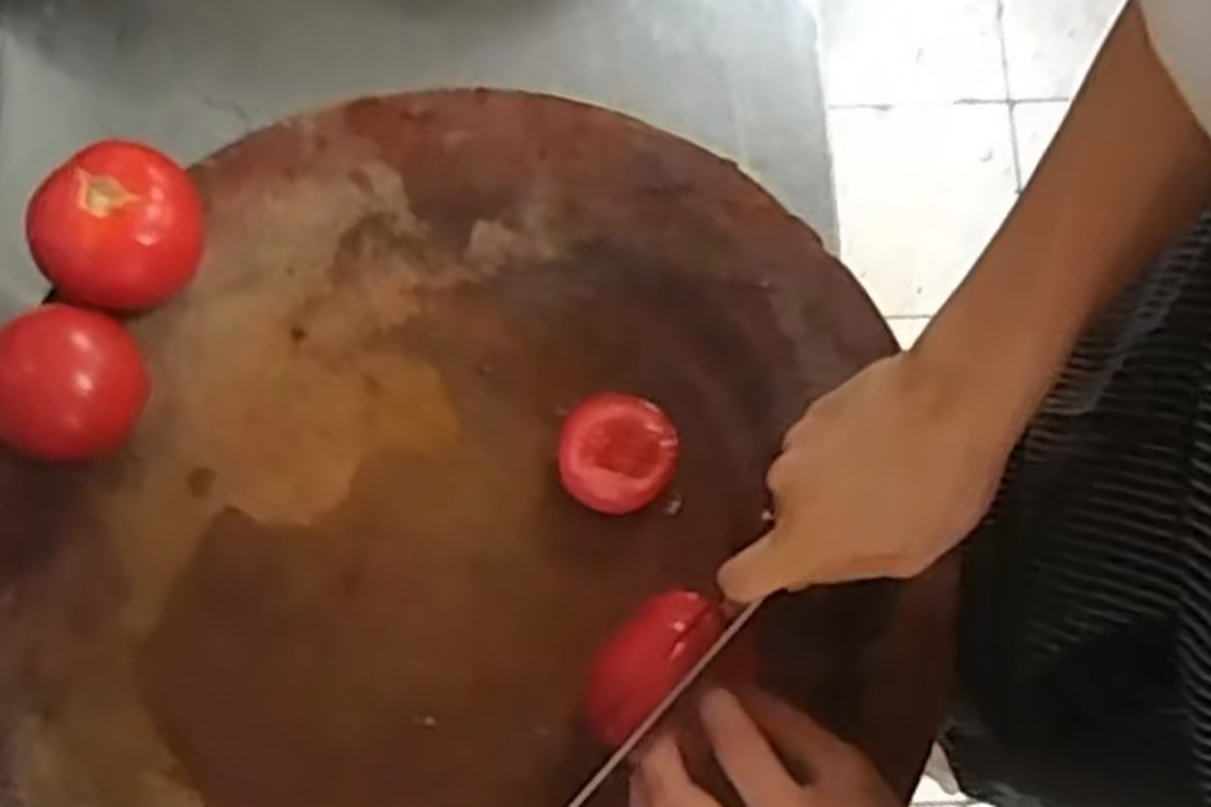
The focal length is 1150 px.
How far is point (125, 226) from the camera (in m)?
0.529
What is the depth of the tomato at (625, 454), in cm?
56.3
